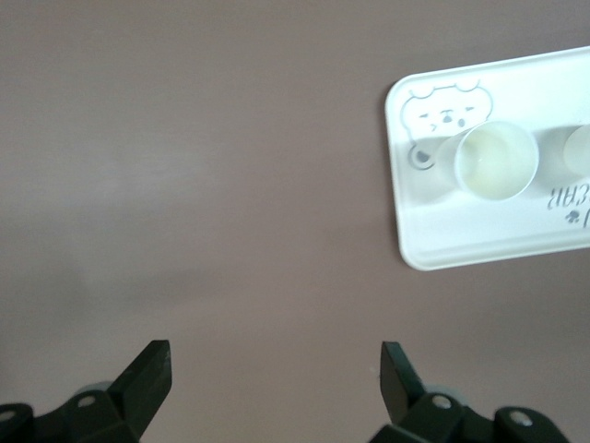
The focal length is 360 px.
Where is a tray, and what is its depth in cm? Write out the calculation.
Position in the image: (442, 241)
Opposite edges: (482, 63), (510, 258)
Size in pixels = sqrt((510 - 482)^2 + (258 - 63)^2) = 197 px
Actual size: about 22.6 cm
Distance from the camera = focal length * actual size / size in pixels = 360 * 22.6 / 197 = 41.3 cm
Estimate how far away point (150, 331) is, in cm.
45.2
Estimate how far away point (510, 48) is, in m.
0.39
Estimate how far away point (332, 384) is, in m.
0.46
